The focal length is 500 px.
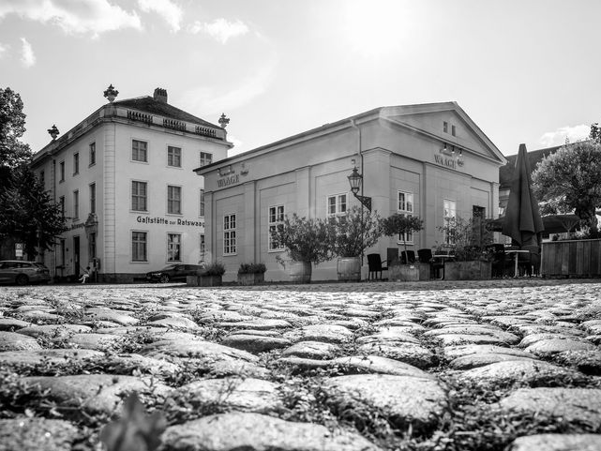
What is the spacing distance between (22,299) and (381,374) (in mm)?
6173

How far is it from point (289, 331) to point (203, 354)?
46.4 inches

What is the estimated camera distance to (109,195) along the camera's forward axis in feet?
105

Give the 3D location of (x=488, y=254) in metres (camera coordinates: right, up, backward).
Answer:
(5.91, -0.91, -15.84)

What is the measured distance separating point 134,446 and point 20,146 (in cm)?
4826

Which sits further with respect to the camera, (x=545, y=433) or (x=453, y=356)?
(x=453, y=356)

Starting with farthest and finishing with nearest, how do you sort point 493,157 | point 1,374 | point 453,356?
point 493,157
point 453,356
point 1,374

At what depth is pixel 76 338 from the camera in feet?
9.12

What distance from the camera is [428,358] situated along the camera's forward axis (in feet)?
7.82

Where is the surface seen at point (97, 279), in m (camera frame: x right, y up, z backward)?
(-12.57, -3.38, -31.29)

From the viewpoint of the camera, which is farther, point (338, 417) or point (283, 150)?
point (283, 150)

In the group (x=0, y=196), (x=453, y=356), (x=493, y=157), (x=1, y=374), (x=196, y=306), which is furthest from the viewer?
(x=0, y=196)

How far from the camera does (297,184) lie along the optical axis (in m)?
22.2

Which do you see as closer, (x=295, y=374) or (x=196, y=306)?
(x=295, y=374)

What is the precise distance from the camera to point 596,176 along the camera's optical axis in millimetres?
27654

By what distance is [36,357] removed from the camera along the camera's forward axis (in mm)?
2046

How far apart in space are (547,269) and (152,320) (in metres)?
12.8

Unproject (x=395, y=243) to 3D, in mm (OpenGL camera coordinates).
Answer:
(3614, -680, -19260)

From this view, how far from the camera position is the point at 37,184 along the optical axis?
35980mm

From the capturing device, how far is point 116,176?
32156 millimetres

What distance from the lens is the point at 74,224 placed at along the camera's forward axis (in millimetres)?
36112

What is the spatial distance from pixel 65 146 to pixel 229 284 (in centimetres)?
2606

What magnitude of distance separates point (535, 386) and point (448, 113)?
22.4m
